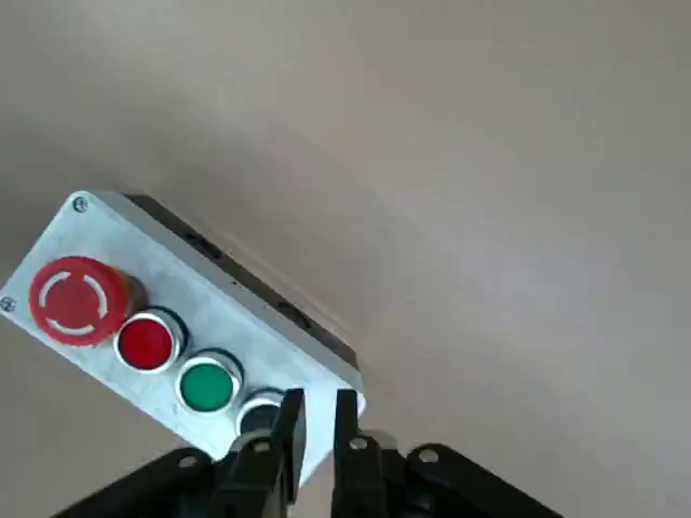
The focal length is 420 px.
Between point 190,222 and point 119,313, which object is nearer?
point 119,313

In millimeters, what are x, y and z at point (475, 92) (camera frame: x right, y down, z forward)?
(80, -105, 258)

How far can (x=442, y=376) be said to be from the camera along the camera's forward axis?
0.913 feet

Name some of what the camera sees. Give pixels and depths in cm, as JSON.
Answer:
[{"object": "buttons", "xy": [146, 344], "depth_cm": 18.4}]

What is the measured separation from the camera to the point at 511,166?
0.867ft

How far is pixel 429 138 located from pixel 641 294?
17.8 centimetres

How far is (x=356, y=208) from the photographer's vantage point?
0.862 ft

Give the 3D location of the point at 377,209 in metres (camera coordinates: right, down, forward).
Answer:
(0.019, -0.032, 0.264)

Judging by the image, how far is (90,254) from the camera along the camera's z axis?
19.0cm

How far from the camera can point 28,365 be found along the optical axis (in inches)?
10.37

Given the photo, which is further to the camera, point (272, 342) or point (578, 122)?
point (578, 122)

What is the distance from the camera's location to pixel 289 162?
0.26 m

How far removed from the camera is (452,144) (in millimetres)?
261

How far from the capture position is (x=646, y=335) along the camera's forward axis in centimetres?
28.2

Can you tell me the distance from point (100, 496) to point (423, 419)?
225 mm

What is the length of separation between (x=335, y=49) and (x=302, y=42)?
0.065ft

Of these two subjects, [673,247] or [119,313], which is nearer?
[119,313]

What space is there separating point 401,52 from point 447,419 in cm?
23.9
